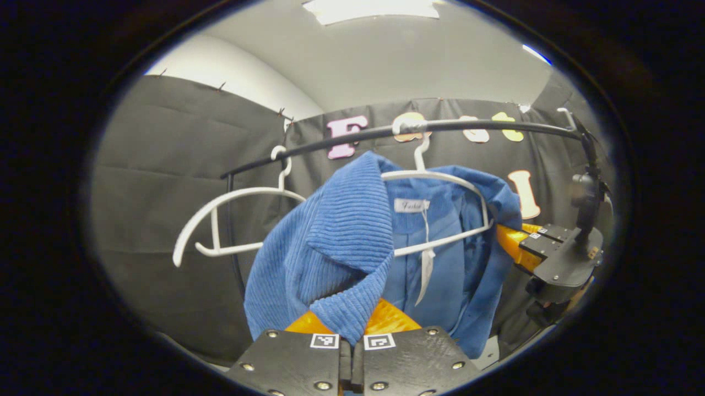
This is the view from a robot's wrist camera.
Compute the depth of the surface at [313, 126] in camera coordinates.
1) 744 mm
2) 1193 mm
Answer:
2
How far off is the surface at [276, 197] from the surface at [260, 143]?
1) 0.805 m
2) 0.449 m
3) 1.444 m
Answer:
2
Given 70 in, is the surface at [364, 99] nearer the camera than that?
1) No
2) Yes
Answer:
1
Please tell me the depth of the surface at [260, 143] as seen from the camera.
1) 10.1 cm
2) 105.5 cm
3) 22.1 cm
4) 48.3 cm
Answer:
2
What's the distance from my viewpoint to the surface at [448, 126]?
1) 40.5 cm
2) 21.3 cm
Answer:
2
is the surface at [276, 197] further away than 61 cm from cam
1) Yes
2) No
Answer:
1
